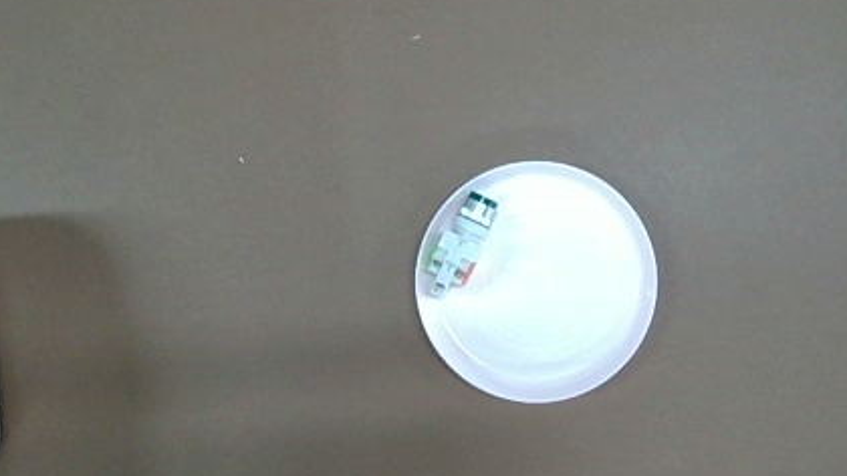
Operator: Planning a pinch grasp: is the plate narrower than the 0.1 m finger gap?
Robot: no
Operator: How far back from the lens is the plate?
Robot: 0.611 m
